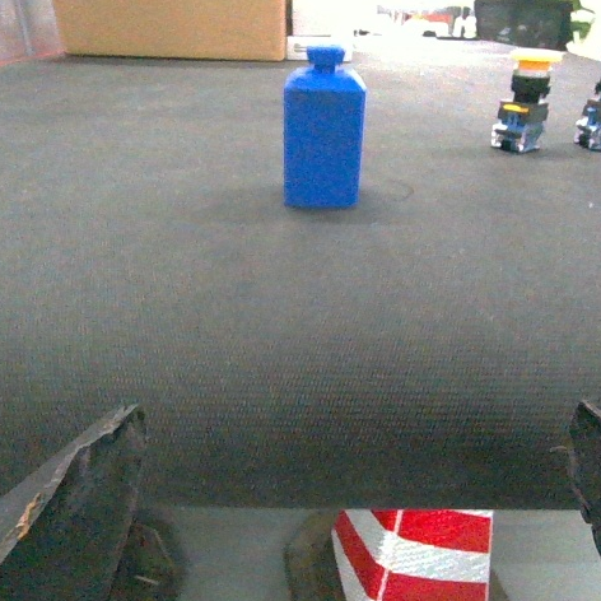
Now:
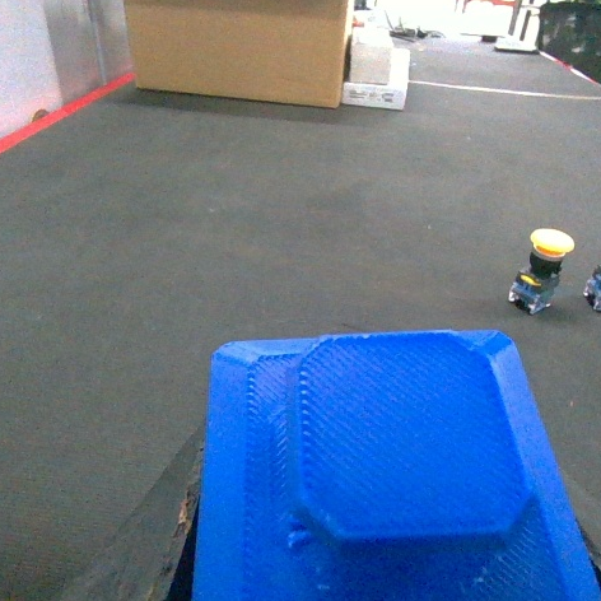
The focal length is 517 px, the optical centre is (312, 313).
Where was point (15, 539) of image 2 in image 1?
out of view
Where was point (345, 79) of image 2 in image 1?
[288, 33]
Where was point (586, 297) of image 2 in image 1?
[578, 143]
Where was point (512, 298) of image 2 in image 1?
[496, 143]
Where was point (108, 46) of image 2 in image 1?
[31, 15]
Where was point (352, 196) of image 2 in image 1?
hidden
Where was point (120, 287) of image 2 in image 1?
[20, 152]
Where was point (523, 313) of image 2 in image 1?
[512, 154]
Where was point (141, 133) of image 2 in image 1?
[66, 74]
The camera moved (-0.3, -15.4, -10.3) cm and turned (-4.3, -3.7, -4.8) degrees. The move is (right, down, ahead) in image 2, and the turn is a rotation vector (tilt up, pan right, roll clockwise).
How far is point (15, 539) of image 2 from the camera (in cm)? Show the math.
Match in image 1: out of view, so can't triangulate
Estimated depth ≈ 30.8 cm
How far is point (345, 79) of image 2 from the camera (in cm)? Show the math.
Match in image 1: (288, 33)
Lens distortion: small
Without the rotation = (288, 33) rotated by (4.3, 3.7, 4.8) degrees = (347, -19)
Disparity in y = -19 − 79 = -98 px
Pixels from centre = -19 − 313 = -332 px
Depth = (focal length × move down − pixels from centre × move ahead) ÷ disparity = (517 × (-15.4) − (-332) × (-10.3)) ÷ (-98) = (-7961.8 − 3419.6) ÷ (-98) = -11381.4 ÷ (-98) = 116.1 cm
